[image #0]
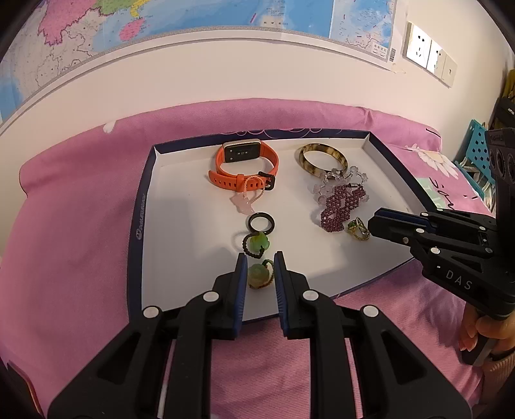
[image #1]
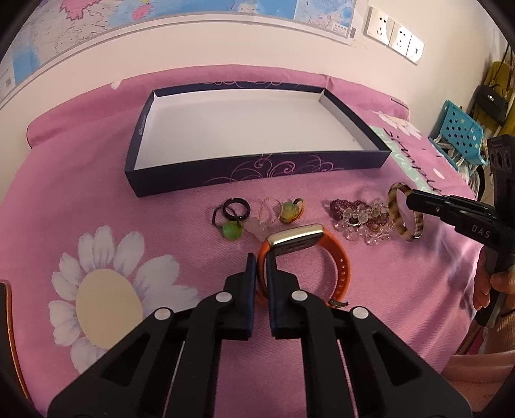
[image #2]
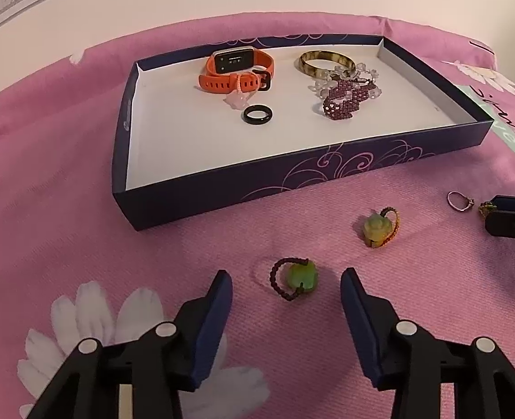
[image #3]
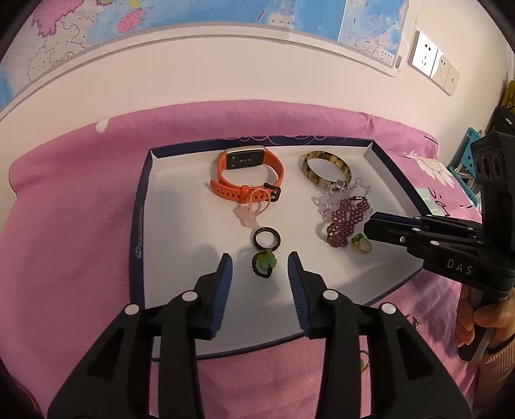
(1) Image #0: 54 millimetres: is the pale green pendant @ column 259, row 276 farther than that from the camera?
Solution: Yes.
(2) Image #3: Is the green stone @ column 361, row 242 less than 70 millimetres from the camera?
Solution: No.
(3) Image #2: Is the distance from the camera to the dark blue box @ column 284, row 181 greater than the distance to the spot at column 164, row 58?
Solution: No.
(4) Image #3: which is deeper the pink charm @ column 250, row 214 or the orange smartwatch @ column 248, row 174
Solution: orange smartwatch
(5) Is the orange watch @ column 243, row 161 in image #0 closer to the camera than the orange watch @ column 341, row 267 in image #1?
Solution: No.
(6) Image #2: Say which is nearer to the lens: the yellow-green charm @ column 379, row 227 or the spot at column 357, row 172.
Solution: yellow-green charm @ column 379, row 227
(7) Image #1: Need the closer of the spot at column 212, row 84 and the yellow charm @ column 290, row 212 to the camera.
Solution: yellow charm @ column 290, row 212
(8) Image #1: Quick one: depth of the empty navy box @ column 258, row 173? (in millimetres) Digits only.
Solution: 178
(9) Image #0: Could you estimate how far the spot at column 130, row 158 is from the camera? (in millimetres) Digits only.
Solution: 231
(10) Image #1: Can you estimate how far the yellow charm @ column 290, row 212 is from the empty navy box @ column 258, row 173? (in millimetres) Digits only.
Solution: 48
